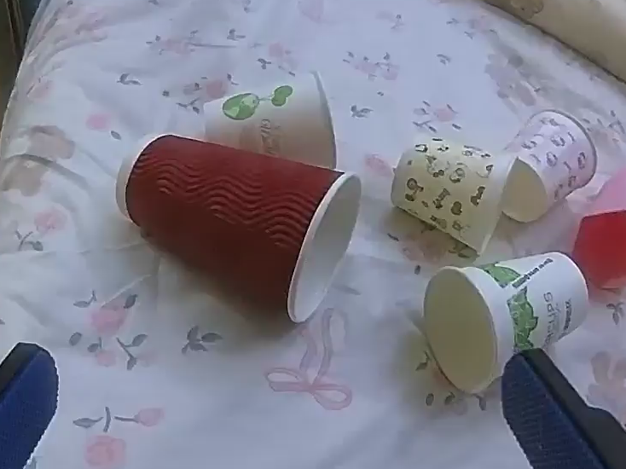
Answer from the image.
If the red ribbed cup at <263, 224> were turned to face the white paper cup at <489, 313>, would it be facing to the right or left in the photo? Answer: Right
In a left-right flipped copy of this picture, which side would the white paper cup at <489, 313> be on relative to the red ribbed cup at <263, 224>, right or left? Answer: Left
